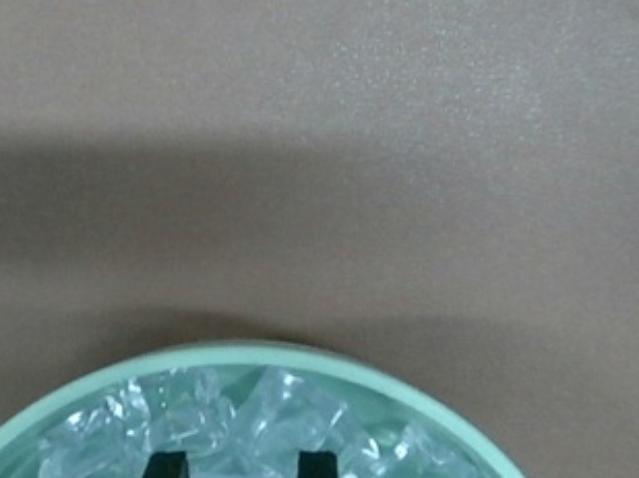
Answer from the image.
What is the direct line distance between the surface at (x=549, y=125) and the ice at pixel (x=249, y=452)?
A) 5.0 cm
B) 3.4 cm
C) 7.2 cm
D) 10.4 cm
D) 10.4 cm
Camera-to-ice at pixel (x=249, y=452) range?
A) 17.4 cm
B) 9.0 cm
A) 17.4 cm
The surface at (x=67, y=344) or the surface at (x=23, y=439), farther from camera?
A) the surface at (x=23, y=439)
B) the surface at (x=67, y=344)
B) the surface at (x=67, y=344)
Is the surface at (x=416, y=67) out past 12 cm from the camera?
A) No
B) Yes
B) Yes
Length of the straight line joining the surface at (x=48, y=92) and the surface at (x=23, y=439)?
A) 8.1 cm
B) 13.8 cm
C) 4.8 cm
A) 8.1 cm
